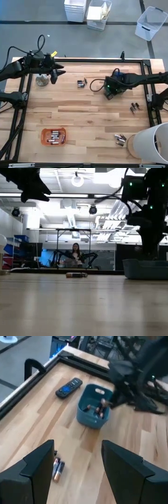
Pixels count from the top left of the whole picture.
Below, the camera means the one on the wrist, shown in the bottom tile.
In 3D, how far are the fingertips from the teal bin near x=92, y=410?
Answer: 43.0 centimeters.
